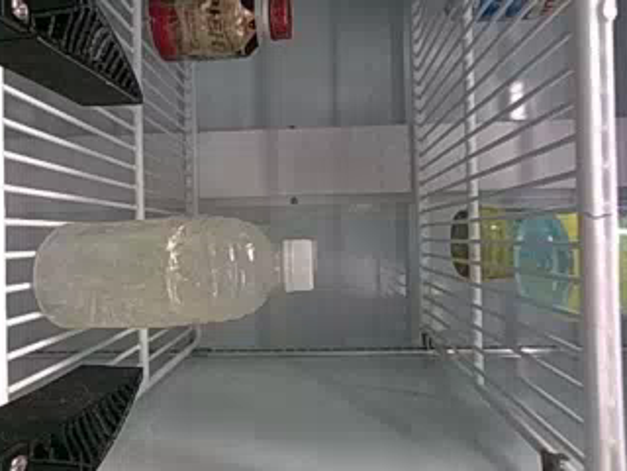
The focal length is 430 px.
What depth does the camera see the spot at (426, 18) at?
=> 19.0 inches
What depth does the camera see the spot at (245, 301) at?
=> 9.3 inches
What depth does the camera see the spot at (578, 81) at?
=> 7.5 inches
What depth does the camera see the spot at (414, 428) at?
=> 12.1 inches
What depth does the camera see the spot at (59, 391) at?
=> 5.8 inches
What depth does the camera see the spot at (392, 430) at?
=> 12.1 inches
